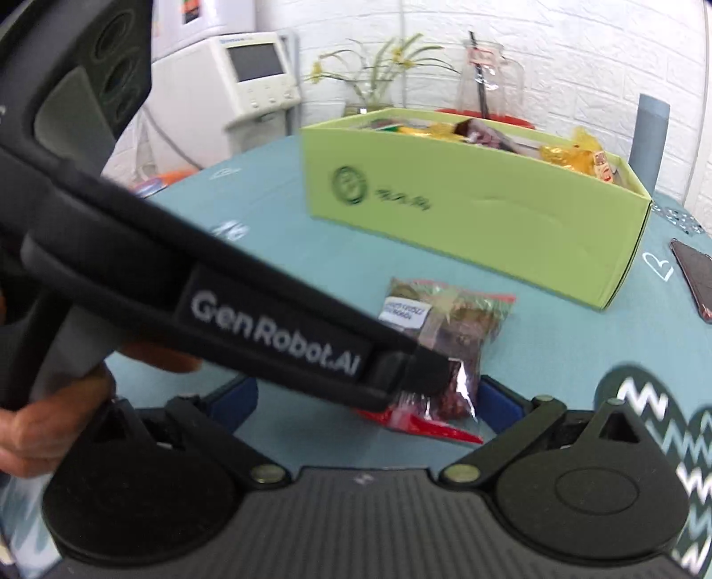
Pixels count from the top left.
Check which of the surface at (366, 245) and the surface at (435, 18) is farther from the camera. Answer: The surface at (435, 18).
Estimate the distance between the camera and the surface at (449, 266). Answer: ~25 cm.
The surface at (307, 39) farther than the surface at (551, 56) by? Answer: ~20 cm.
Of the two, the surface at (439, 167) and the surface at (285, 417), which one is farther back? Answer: The surface at (439, 167).
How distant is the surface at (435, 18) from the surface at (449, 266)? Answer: ~62 cm.
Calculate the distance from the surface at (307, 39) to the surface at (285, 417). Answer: ~87 cm.
